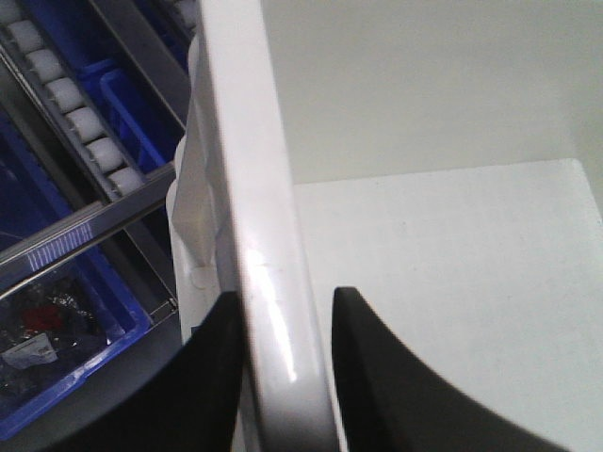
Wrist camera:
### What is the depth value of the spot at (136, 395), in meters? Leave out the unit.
0.072

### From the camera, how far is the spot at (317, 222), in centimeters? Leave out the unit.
34.0

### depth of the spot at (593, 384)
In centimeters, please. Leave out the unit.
35.3

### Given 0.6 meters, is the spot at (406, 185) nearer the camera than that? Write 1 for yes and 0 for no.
1

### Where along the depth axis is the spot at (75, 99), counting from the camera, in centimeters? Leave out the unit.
46.1

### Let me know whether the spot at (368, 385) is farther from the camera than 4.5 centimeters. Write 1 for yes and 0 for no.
1

